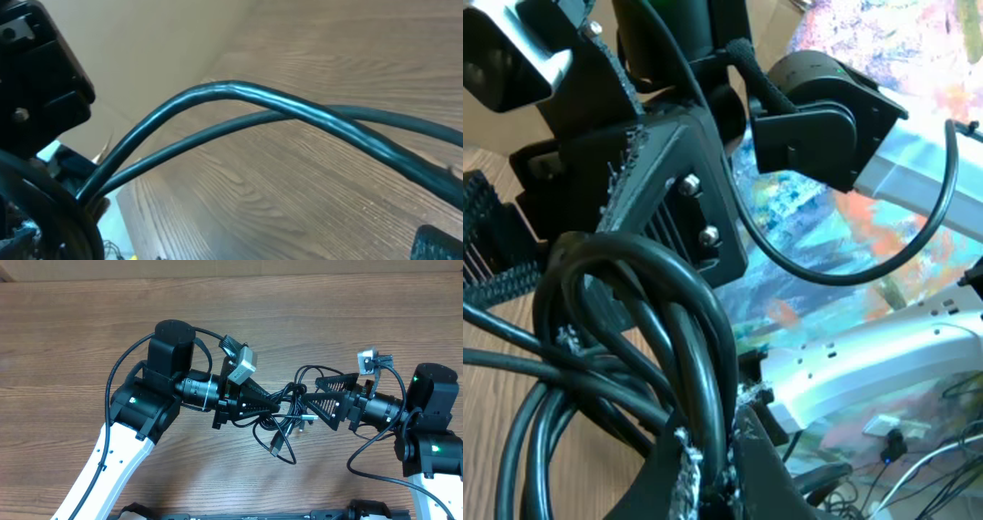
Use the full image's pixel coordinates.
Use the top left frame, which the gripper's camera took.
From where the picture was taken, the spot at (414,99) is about 473mm away.
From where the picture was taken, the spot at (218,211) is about 646mm away.
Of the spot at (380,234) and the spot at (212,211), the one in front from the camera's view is the spot at (380,234).
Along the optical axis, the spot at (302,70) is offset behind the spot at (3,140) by 520mm.
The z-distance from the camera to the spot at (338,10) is 724mm.
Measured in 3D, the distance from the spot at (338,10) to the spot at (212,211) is 475mm.
